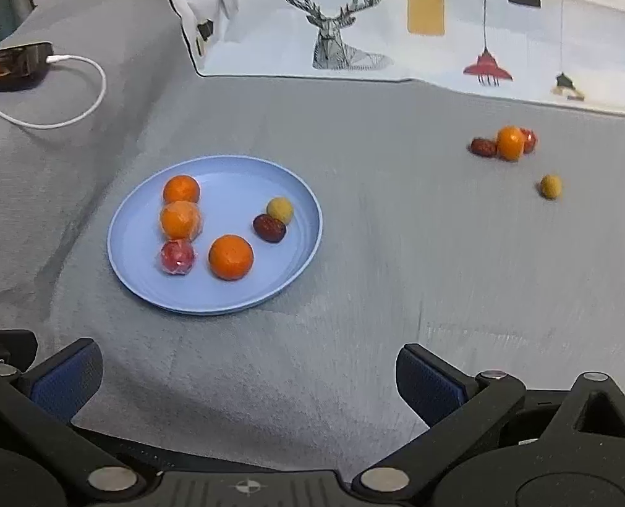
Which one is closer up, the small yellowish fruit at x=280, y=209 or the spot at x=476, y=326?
the spot at x=476, y=326
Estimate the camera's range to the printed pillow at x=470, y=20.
642 mm
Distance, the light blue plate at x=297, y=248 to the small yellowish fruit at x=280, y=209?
43 mm
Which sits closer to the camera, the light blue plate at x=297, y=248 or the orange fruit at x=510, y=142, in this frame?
the light blue plate
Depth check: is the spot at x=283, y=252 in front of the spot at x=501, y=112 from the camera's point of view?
yes
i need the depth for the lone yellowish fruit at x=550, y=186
462 mm
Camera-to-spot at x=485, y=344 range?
353 mm
